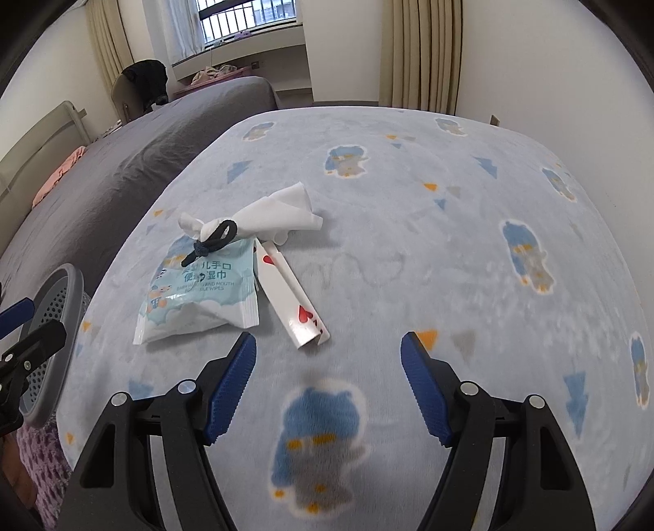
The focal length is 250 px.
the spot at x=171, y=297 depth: 15.4 cm
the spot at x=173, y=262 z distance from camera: 21.8 cm
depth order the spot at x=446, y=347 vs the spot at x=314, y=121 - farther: The spot at x=314, y=121
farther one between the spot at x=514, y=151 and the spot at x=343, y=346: The spot at x=514, y=151
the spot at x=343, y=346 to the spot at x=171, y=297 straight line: 12.6 cm
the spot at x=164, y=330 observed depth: 15.5 cm
